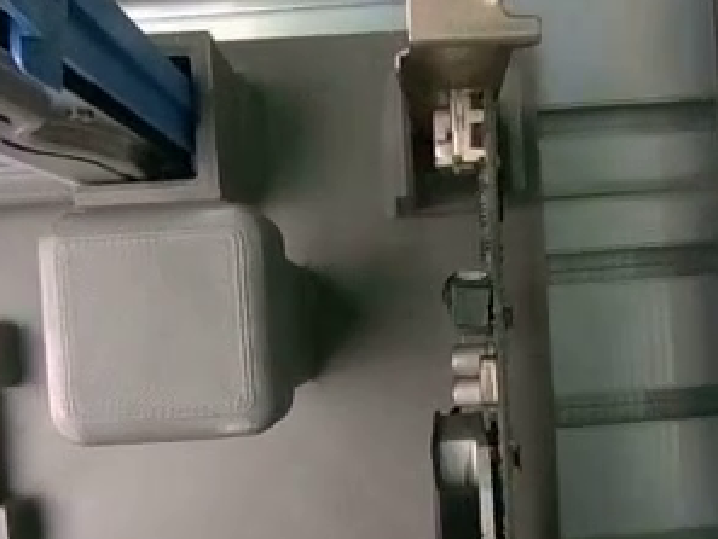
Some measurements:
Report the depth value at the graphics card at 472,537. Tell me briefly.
About 0.179 metres from the camera.

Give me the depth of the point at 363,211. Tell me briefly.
Estimated at 0.258 metres.

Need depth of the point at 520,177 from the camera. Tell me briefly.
Roughly 0.255 metres.

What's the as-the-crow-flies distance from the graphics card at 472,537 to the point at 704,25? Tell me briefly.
I get 0.160 metres.

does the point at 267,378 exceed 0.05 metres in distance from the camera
yes

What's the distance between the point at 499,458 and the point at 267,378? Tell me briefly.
Estimated: 0.074 metres.

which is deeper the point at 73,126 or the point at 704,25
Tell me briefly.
The more distant is the point at 704,25.

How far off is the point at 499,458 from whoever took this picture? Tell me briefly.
It's about 0.179 metres away.

